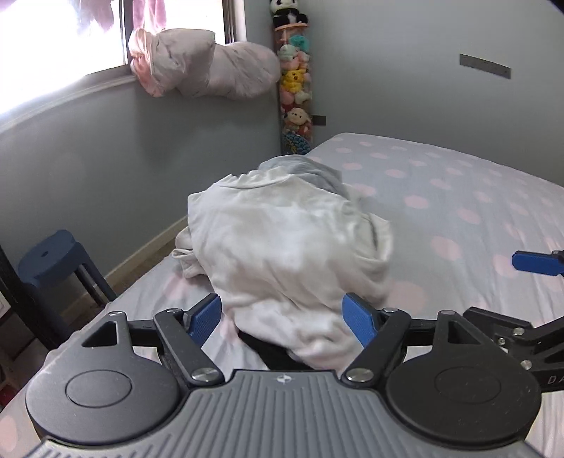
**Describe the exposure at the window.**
The window is overexposed and appears almost pure white.

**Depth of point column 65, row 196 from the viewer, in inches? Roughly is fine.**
Roughly 33 in.

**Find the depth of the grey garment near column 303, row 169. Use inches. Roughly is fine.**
Somewhere near 21 in.

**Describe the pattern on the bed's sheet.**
Pale pink spots on a whitish background

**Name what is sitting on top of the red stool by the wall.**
The stool is dark blue, not red, and looks empty.

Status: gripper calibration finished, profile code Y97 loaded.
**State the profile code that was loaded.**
The loaded profile code is Y97.

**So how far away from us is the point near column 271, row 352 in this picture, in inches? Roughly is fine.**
I'd say 13 in.

